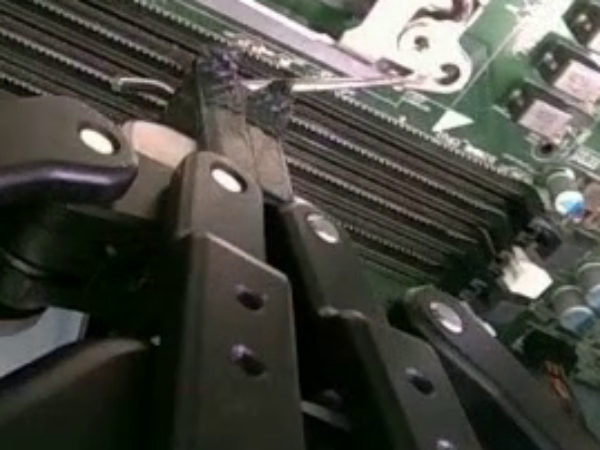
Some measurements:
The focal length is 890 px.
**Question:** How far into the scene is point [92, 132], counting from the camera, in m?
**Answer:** 0.114 m

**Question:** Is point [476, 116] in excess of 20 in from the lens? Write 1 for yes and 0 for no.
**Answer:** 0

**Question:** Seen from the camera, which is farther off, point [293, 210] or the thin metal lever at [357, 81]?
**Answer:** the thin metal lever at [357, 81]

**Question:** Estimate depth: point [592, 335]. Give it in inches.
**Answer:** 10.0 in

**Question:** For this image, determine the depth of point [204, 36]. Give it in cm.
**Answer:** 18.5 cm

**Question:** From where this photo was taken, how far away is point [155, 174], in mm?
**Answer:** 121 mm

